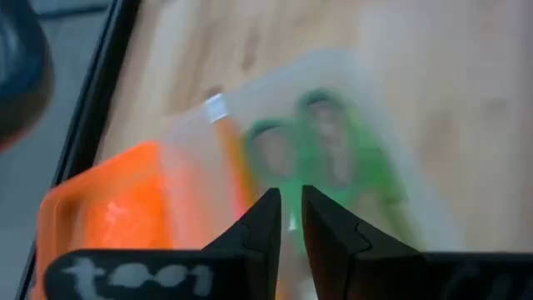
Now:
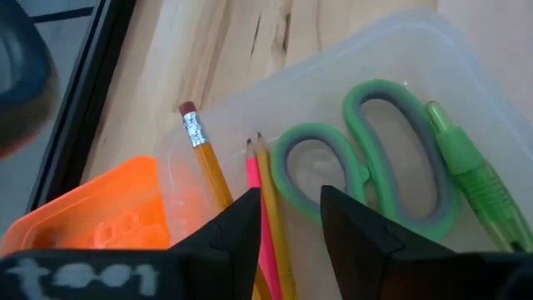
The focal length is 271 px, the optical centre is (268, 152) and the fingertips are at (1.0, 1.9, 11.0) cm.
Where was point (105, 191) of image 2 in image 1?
[117, 170]
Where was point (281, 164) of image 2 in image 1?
[250, 146]
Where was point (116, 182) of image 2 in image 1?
[126, 163]
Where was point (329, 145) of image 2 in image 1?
[284, 132]
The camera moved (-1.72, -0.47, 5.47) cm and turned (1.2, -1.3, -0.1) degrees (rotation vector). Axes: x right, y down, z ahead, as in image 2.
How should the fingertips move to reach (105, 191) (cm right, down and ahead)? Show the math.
In image 1: (117, 170)
Lens distortion: small
Without the rotation = (117, 170) rotated by (-1.2, 1.3, 0.1) degrees = (125, 175)
Shift in x = 125 - 105 = 20 px
Pixels from centre = 125 - 268 = -143 px
Depth = (focal length * move right - pixels from centre * move ahead) / shift = (271 * (-1.72) - (-143) * 5.47) / 20 = (-466.12 - (-782.21)) / 20 = 316.09 / 20 = 15.8 cm
Right of the camera = (x - centre x) * depth / focal length = (105 - 268) * 15.8 / 271 = -9.5 cm
Down from the camera = (y - centre y) * depth / focal length = (191 - 152) * 15.8 / 271 = 2.3 cm
Offset = (right, down, depth) - fingertips = (-9.5, 2.3, 15.8) - (1.0, 1.9, 11.0) = (-10.5, 0.4, 4.8) cm
Between the fingers? no
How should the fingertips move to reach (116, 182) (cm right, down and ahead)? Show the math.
In image 1: (126, 163)
Lens distortion: small
Without the rotation = (126, 163) rotated by (-1.2, 1.3, 0.1) degrees = (134, 168)
Shift in x = 134 - 116 = 18 px
Pixels from centre = 134 - 268 = -134 px
Depth = (focal length * move right - pixels from centre * move ahead) / shift = (271 * (-1.72) - (-134) * 5.47) / 18 = (-466.12 - (-732.98)) / 18 = 266.86 / 18 = 14.8 cm
Right of the camera = (x - centre x) * depth / focal length = (116 - 268) * 14.8 / 271 = -8.3 cm
Down from the camera = (y - centre y) * depth / focal length = (182 - 152) * 14.8 / 271 = 1.6 cm
Offset = (right, down, depth) - fingertips = (-8.3, 1.6, 14.8) - (1.0, 1.9, 11.0) = (-9.3, -0.3, 3.8) cm
Between the fingers? no
